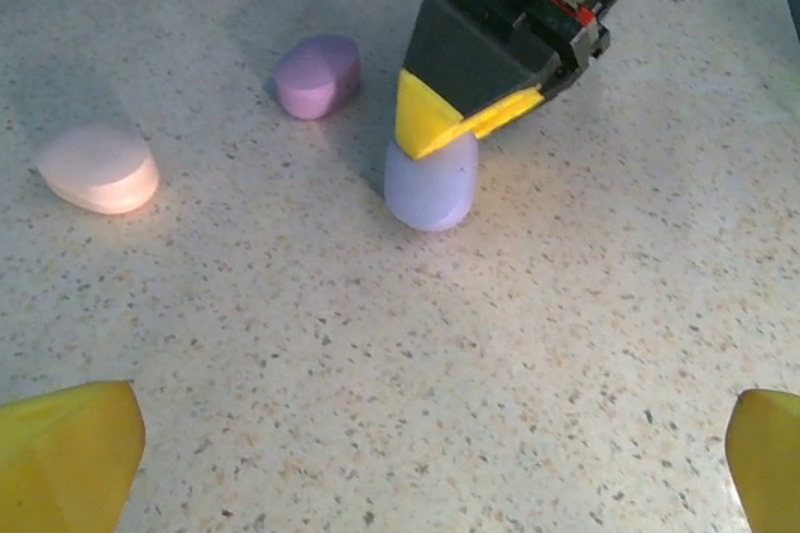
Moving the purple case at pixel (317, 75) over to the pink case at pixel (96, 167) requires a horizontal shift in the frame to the left.
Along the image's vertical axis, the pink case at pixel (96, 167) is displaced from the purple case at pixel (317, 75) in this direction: down.
